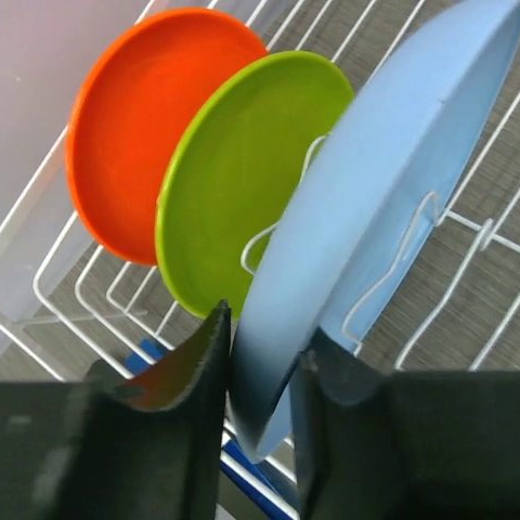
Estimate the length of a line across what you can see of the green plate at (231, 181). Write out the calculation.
True size ≈ 12.7 cm
Edges: (174, 296), (301, 51)
Size in the image = √((301 − 174)² + (296 − 51)²) = 276 px
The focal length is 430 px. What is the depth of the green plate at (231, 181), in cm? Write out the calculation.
Distance = focal length × true size / size in the image = 430 × 12.7 / 276 = 19.8 cm
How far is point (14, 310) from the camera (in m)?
0.34
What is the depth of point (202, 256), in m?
0.21
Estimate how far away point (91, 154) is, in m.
0.20
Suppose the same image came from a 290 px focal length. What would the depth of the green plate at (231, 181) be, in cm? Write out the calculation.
Distance = focal length × true size / size in the image = 290 × 12.7 / 276 = 13.3 cm
